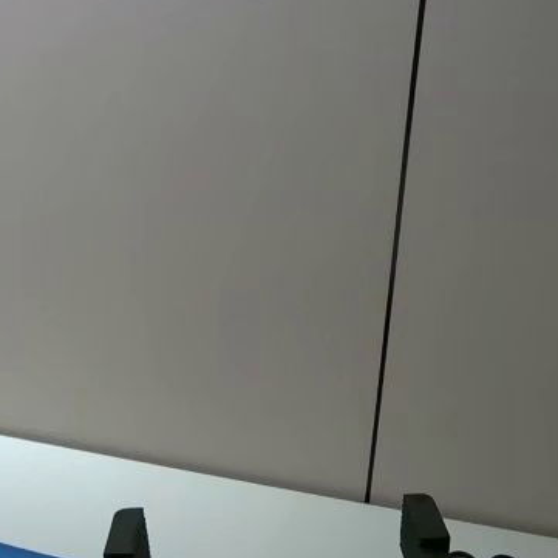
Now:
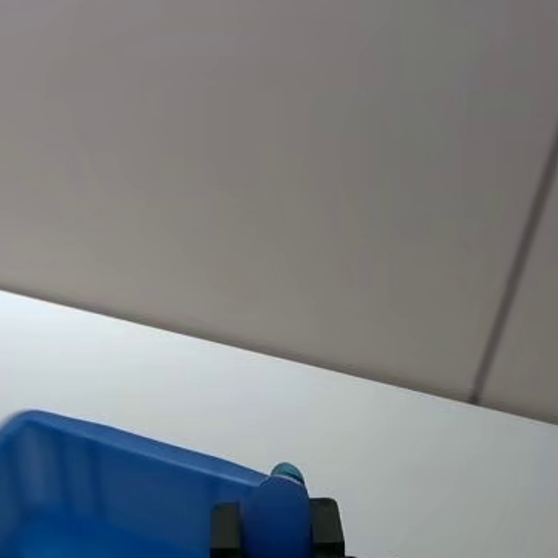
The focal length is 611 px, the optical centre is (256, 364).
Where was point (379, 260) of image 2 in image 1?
[262, 379]
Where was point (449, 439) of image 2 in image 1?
[335, 536]
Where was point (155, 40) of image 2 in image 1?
[58, 212]
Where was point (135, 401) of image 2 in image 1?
[49, 520]
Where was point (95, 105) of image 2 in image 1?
[14, 265]
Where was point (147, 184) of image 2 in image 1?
[62, 327]
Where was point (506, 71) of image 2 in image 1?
[333, 222]
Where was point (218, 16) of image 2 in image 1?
[106, 191]
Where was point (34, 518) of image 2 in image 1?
out of view
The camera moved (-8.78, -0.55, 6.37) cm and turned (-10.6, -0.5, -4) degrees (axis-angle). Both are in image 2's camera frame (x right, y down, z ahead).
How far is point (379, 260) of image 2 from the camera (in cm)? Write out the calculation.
Match in image 1: (262, 379)
Lens distortion: small
Corrected for the turn = (262, 379) rotated by (10.6, 0.5, 4) degrees = (270, 266)
Disparity in x = 270 − 379 = -109 px
Pixels from centre = 270 − 256 = 14 px
Depth = (focal length × move right − pixels from centre × move ahead) / disparity = (611 × (-8.78) − 14 × 6.37) / (-109) = (-5364.58 − 89.18) / (-109) = -5453.76 / (-109) = 50.0 cm
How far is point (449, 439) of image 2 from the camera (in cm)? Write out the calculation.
Match in image 1: (335, 536)
Lens distortion: small
Corrected for the turn = (335, 536) rotated by (10.6, 0.5, 4) degrees = (330, 424)
Disparity in x = 330 − 449 = -119 px
Pixels from centre = 330 − 256 = 74 px
Depth = (focal length × move right − pixels from centre × move ahead) / disparity = (611 × (-8.78) − 74 × 6.37) / (-119) = (-5364.58 − 471.38) / (-119) = -5835.96 / (-119) = 49.0 cm
